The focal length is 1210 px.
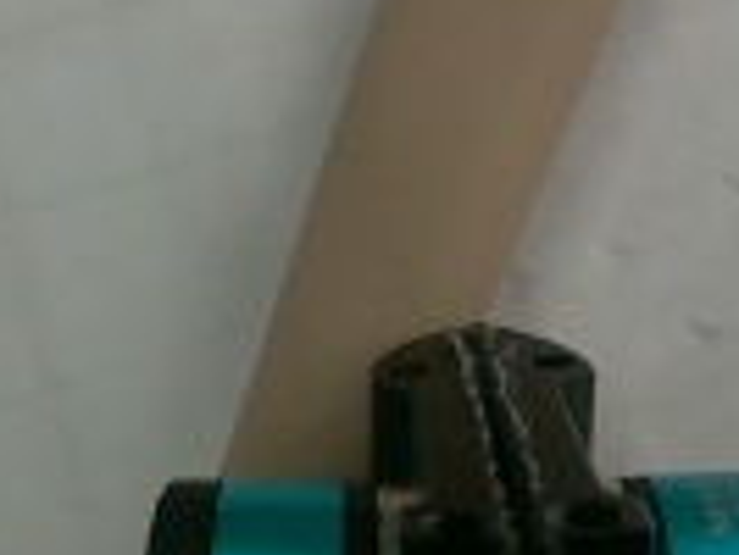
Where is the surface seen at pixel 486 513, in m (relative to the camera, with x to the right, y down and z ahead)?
(0.007, 0.014, 0.071)

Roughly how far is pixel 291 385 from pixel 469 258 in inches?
0.69

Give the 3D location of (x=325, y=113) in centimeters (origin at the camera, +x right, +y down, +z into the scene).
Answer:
(-0.5, -1.7, 12.7)

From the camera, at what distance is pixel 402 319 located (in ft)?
0.314

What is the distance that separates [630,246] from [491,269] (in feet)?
0.090

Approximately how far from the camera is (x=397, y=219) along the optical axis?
98mm

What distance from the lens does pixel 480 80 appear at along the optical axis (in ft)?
0.329

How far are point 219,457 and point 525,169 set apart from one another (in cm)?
4.1

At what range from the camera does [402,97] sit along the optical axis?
0.101m

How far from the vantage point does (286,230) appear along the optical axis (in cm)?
12.3

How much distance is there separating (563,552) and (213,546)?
2.1 cm

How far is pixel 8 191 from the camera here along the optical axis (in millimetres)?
125

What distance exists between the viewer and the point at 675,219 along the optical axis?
122 millimetres

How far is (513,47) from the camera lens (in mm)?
102

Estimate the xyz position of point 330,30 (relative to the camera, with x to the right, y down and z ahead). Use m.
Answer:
(-0.004, -0.026, 0.129)

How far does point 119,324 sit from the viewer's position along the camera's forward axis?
0.395 ft

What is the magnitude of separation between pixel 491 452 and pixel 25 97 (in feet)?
0.238
